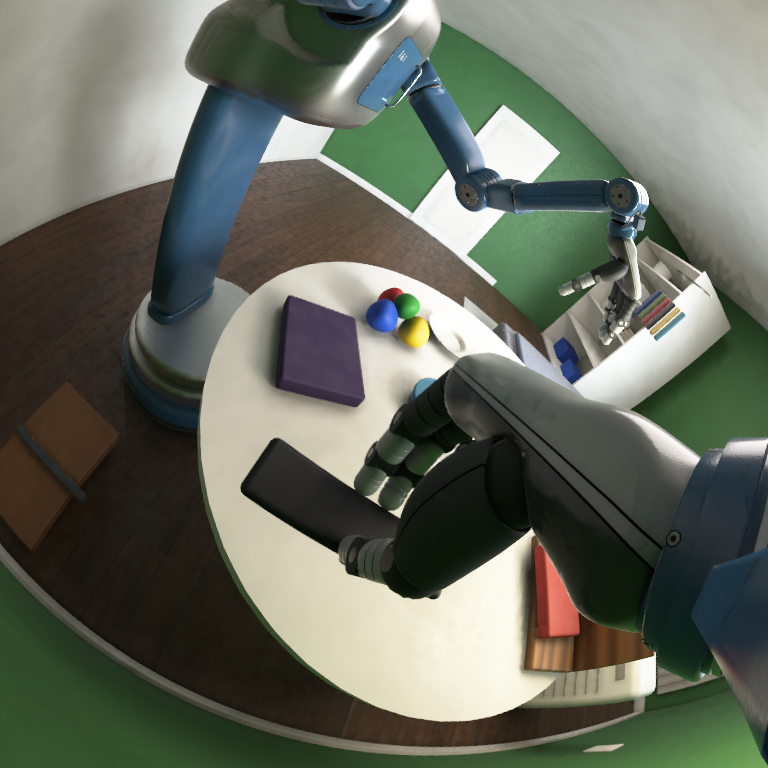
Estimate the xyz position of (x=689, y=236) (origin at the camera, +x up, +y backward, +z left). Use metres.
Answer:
(1.894, -2.640, -3.923)

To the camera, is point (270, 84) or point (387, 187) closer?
point (270, 84)

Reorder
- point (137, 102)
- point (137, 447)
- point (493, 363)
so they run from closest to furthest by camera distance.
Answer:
point (493, 363), point (137, 447), point (137, 102)

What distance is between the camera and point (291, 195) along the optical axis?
2.70 metres

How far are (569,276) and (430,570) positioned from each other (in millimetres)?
5073

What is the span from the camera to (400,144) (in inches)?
142.04

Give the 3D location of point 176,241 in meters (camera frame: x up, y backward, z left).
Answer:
(0.382, -0.709, 0.557)

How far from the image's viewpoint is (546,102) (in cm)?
273.1

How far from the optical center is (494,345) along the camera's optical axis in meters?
1.18

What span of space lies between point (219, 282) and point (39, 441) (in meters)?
0.90

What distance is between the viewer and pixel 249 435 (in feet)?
1.49

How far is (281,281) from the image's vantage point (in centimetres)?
70.1

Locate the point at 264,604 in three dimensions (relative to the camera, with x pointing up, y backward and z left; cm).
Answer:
(-26.9, -32.3, 14.6)

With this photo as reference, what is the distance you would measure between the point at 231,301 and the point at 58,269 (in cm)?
104.1

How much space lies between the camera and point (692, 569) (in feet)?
0.12

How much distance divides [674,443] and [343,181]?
15.319 ft

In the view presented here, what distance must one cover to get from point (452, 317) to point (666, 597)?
1112 mm

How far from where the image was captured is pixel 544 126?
295.2 centimetres

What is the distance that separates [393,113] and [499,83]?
1.47 m

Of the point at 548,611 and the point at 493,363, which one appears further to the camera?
the point at 548,611

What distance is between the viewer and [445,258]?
3.99m

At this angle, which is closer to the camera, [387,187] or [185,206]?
[185,206]

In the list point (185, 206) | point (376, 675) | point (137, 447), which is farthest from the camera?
point (137, 447)
